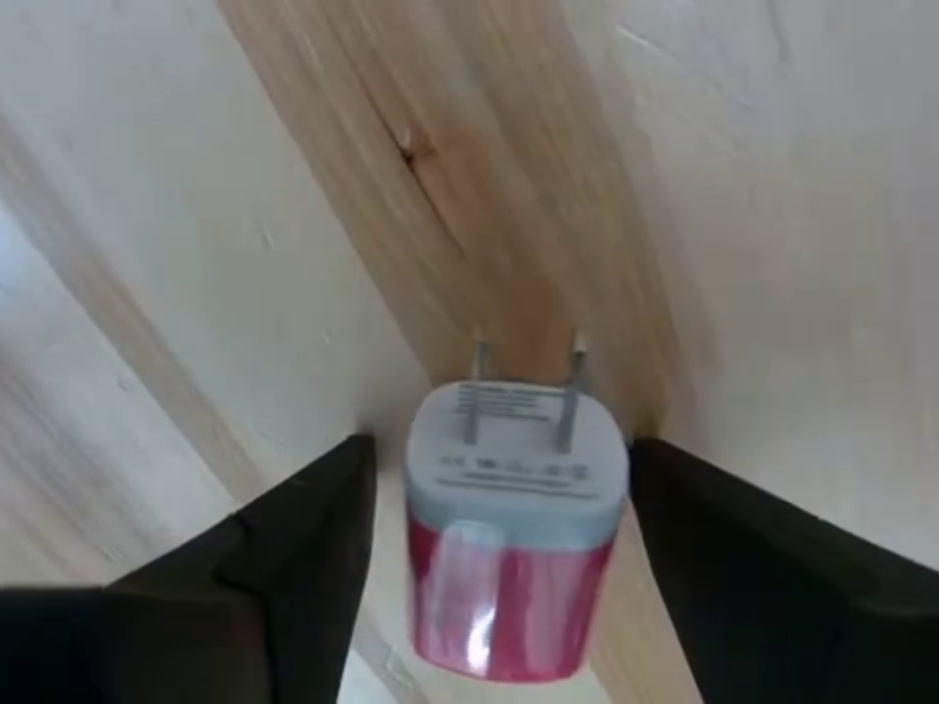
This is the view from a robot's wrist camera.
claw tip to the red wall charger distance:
2.9 centimeters.
